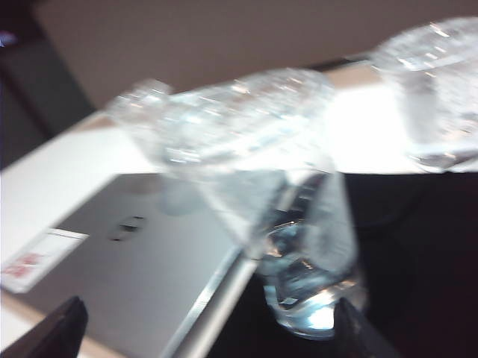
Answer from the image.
Measured from the camera, the laptop is 12.8 inches away.
To line up with the laptop, the gripper must shift left.
The distance separating the white sticker from the fingertips is 15.9 inches.
